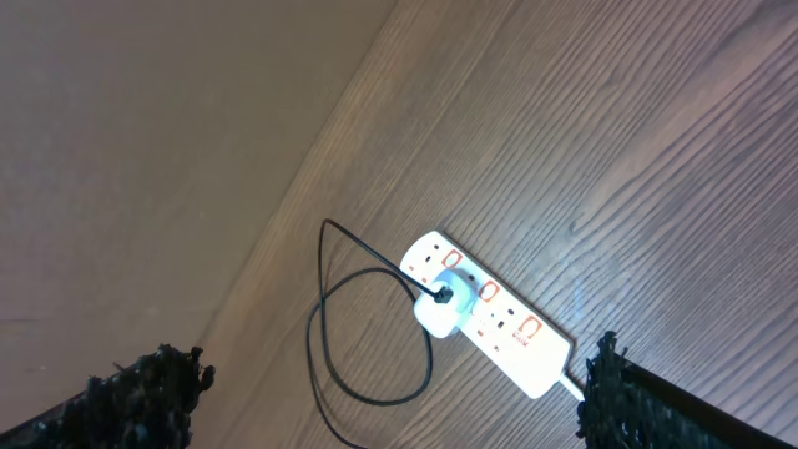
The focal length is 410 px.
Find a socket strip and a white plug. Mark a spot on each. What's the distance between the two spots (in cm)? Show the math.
Socket strip: pixel (525, 344), depth ≈ 40.1 cm
White plug: pixel (442, 317), depth ≈ 41.8 cm
Difference in the image plane ≈ 8.5 cm
Depth difference = 41.8 - 40.1 = 1.7 cm
Total distance = sqrt(difference in the image plane^2 + depth difference^2) = sqrt(8.5^2 + 1.7^2) = 8.7 cm
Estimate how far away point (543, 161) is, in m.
0.44
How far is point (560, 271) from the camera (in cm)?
41.5
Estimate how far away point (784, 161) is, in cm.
32.7
